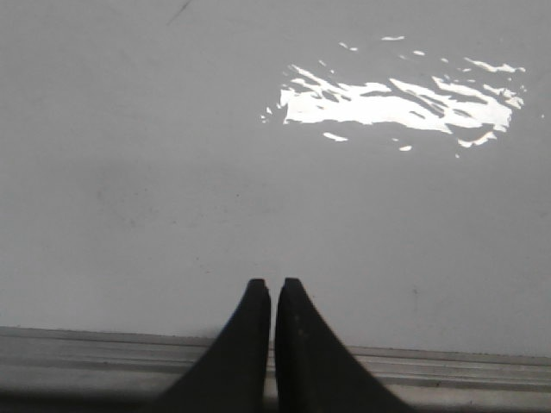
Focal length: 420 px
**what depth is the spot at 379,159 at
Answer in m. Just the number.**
0.166

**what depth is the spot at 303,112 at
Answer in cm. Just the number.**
16.8

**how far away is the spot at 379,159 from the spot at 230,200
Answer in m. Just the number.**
0.060

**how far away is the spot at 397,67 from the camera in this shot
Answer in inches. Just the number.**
6.8

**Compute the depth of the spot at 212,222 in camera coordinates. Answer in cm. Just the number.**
15.8

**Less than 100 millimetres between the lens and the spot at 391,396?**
Yes.

